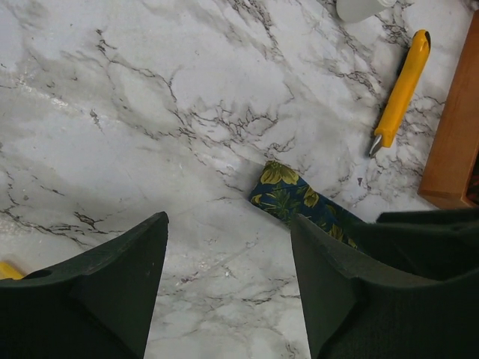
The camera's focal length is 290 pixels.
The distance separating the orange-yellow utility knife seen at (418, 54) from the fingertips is 29 centimeters.
